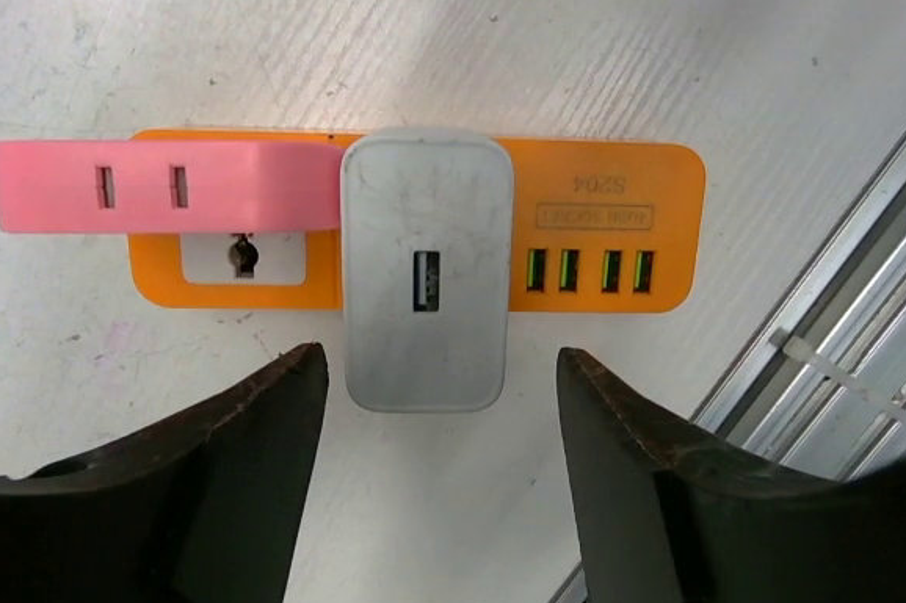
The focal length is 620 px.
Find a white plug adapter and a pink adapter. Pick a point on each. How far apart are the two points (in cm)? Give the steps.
White plug adapter: pixel (427, 193), depth ≈ 11.2 cm
Pink adapter: pixel (54, 185), depth ≈ 10.6 cm
Gap across the image ≈ 6.5 cm
Depth gap = 11.2 - 10.6 = 0.6 cm
Distance = sqrt(gap across the image^2 + depth gap^2) = sqrt(6.5^2 + 0.6^2) = 6.5 cm
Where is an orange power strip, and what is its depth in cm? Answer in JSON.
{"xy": [607, 209], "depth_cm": 17.1}
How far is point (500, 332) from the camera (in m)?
0.120
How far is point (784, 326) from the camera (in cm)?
22.4
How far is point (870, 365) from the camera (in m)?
0.229
